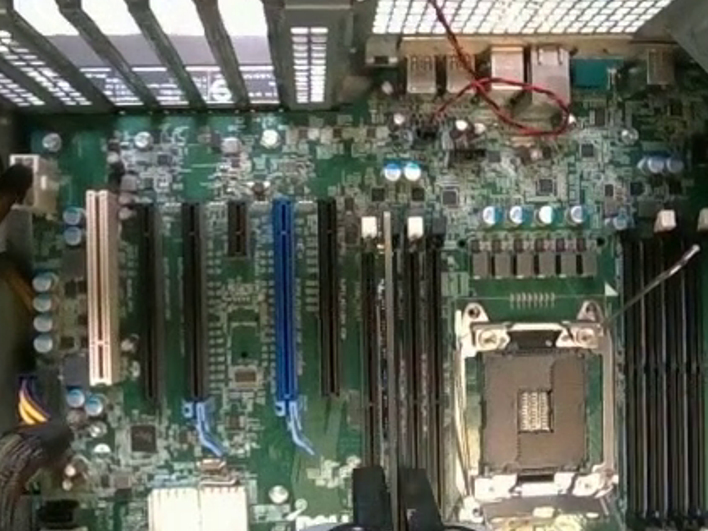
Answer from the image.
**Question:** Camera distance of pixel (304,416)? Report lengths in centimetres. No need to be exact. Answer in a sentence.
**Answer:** Along the camera's viewing axis, pixel (304,416) is 31 centimetres out.

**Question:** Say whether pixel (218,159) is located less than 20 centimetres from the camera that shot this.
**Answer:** no

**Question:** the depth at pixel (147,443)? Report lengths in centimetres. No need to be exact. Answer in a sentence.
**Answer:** Pixel (147,443) appears at a camera distance of 30 centimetres.

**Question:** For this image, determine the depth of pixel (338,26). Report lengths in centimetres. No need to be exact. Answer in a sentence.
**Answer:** The depth of pixel (338,26) is 22 centimetres.

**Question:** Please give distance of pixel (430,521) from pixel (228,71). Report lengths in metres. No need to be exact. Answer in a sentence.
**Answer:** distance from pixel (430,521) to pixel (228,71) is roughly 0.20 metres

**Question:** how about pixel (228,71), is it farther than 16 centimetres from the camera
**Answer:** yes

